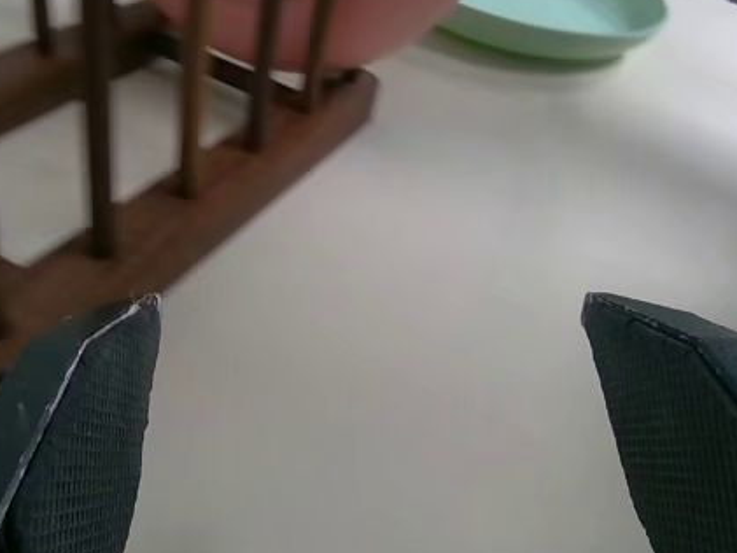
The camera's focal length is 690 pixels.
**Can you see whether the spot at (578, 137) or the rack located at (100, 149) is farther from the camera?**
That's the spot at (578, 137).

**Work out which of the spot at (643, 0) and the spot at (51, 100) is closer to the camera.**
That would be the spot at (51, 100).

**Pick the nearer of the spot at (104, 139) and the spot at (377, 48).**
The spot at (104, 139) is closest.

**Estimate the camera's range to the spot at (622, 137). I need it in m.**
Its depth is about 0.349 m.

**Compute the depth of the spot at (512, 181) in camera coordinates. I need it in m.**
The spot at (512, 181) sits about 0.293 m away.

